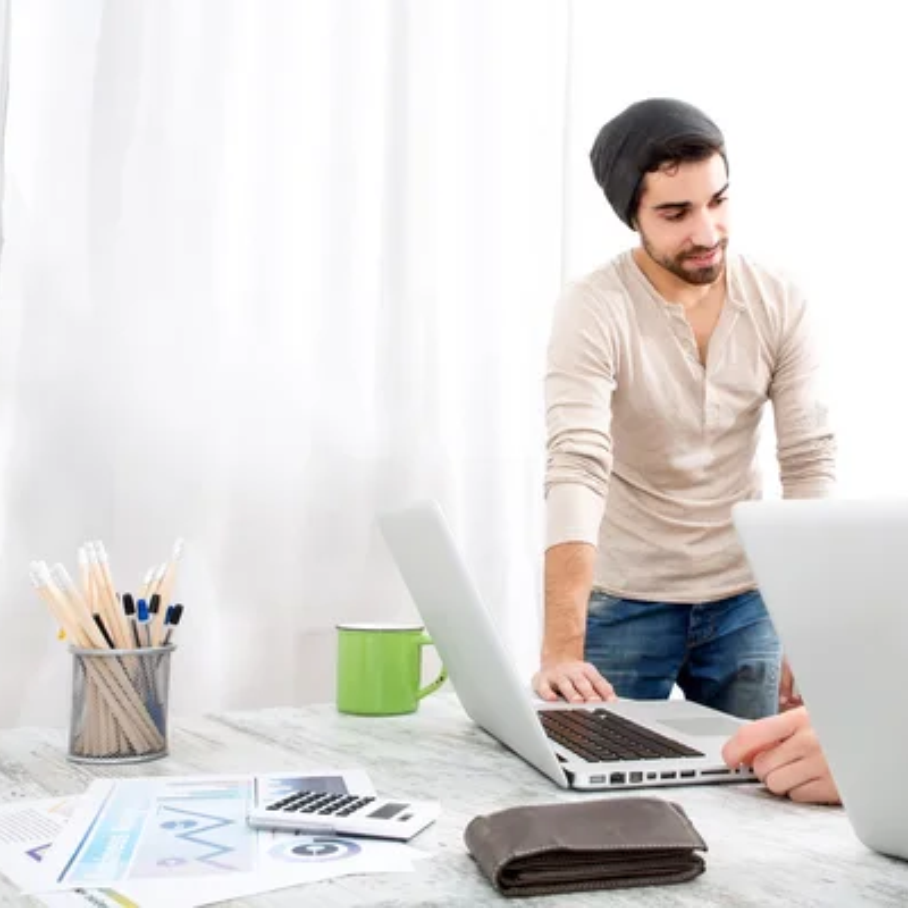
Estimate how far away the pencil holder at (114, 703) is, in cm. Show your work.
Edge pixels: (120, 650), (120, 763)
True size across the view ≈ 10.4 cm
Size in pixels = 763 - 650 = 113 px
Focal length ≈ 1180 px
Depth = focal length × true size / size in pixels = 1180 × 10.4 / 113 = 108.6 cm
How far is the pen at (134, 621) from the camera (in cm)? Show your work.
Edge pixels: (130, 593), (142, 648)
True size across the view ≈ 5.3 cm
Size in pixels = √((142 - 130)² + (648 - 593)²) = 56 px
Depth = focal length × true size / size in pixels = 1180 × 5.3 / 56 = 111.7 cm
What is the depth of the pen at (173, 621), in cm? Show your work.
Edge pixels: (177, 603), (166, 645)
True size across the view ≈ 4.1 cm
Size in pixels = √((177 - 166)² + (645 - 603)²) = 43 px
Depth = focal length × true size / size in pixels = 1180 × 4.1 / 43 = 112.5 cm
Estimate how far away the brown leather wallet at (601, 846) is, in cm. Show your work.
Edge pixels: (468, 854), (701, 834)
True size across the view ≈ 14.4 cm
Size in pixels = √((701 - 468)² + (854 - 834)²) = 234 px
Depth = focal length × true size / size in pixels = 1180 × 14.4 / 234 = 72.6 cm
